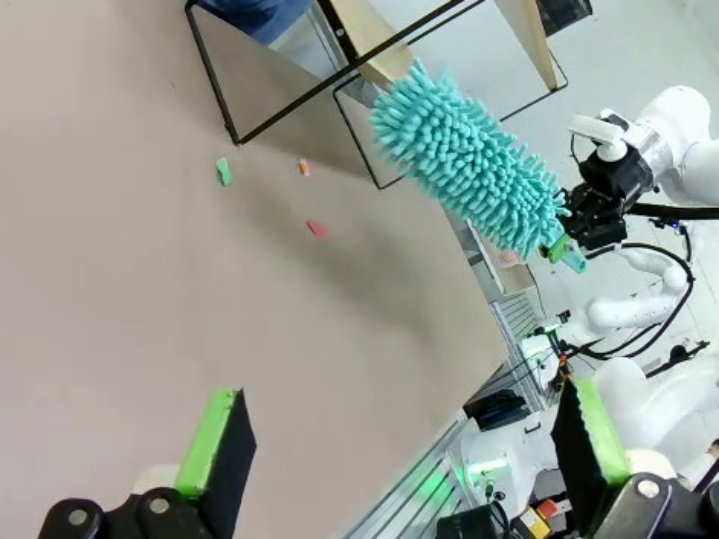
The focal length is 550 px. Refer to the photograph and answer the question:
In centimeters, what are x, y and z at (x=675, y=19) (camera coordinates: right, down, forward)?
(225.4, -176.1, 319.9)

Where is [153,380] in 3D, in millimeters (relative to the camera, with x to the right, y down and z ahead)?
(-130, 71, 328)

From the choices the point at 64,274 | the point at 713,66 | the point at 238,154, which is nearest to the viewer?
the point at 64,274

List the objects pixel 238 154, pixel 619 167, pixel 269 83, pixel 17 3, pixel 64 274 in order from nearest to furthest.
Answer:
pixel 64 274
pixel 17 3
pixel 238 154
pixel 619 167
pixel 269 83

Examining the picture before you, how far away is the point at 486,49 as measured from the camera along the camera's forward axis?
10.287 ft

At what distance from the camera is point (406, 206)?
1016 millimetres

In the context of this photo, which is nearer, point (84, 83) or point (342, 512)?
point (84, 83)

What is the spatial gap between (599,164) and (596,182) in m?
0.03

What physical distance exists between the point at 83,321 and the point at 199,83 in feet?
1.11

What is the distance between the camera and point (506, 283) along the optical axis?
219.5 cm

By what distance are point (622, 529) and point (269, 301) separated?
420 mm

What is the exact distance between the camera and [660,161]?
67.5 cm

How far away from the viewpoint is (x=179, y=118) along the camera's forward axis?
0.48m

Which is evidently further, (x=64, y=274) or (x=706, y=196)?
(x=706, y=196)

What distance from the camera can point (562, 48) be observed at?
142.74 inches

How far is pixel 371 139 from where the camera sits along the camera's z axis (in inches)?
40.20

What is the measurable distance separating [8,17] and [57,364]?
0.27 meters

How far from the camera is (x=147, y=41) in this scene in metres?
0.49

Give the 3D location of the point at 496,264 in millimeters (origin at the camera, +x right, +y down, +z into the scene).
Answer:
(555, -16, 2189)

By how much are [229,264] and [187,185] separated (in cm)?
7.7

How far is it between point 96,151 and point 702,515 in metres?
0.41

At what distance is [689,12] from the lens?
306.7 centimetres

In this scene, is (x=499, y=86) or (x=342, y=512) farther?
(x=499, y=86)
